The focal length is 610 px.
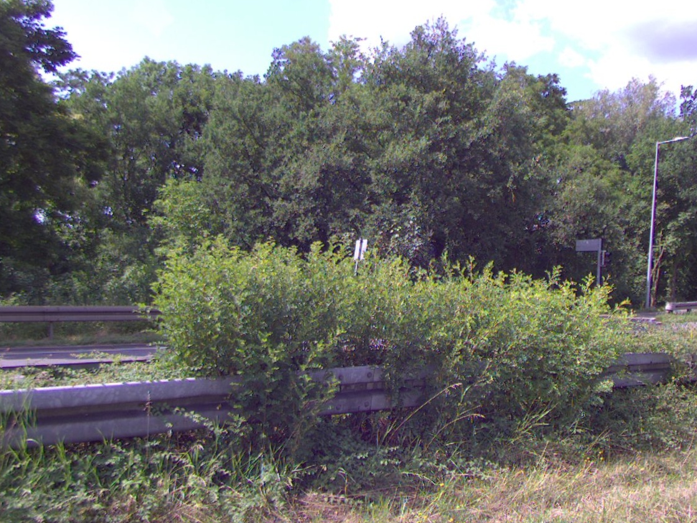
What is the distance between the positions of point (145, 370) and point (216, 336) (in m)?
0.53

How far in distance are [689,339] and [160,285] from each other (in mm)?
4884

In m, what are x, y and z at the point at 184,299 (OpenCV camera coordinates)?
(-0.97, 0.22, 3.62)

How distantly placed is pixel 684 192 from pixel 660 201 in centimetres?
120

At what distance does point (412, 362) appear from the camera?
4194mm

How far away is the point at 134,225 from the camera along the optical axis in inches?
1410

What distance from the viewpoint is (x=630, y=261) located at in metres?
39.1

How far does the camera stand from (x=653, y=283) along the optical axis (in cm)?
3995

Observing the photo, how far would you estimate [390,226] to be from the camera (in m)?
20.7

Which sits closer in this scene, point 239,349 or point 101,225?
point 239,349

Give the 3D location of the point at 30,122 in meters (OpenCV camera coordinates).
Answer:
(-7.02, -2.92, 13.84)

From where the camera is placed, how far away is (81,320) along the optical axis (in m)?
14.7

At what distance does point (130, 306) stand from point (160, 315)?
7.2 inches

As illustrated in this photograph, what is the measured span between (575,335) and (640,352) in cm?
123

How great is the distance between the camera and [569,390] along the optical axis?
194 inches

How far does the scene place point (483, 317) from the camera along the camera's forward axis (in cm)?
444

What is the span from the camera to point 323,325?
12.8 ft

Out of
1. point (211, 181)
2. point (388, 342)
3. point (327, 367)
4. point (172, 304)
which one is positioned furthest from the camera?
point (211, 181)

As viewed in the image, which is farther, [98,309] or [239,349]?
[98,309]

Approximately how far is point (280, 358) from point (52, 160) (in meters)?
15.0

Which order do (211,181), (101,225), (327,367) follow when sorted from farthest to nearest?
(101,225) > (211,181) > (327,367)

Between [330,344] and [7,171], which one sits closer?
[330,344]

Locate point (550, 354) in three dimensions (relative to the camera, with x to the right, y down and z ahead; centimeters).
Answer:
(153, 68, 460)
